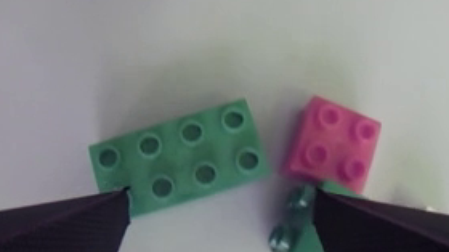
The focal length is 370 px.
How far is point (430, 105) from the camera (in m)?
0.16
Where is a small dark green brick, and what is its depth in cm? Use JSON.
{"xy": [300, 235], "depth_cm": 11.3}
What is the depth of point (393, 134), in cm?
15.8
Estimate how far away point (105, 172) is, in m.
0.12
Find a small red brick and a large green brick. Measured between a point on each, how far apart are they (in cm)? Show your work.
Small red brick: at (335, 143), depth: about 13.5 cm
Large green brick: at (182, 156), depth: about 12.9 cm
Gap across the image: about 5.8 cm
Depth gap = 13.5 - 12.9 = 0.6 cm
Straight-line distance = sqrt(gap across the image^2 + depth gap^2) = sqrt(5.8^2 + 0.6^2) = 5.8 cm
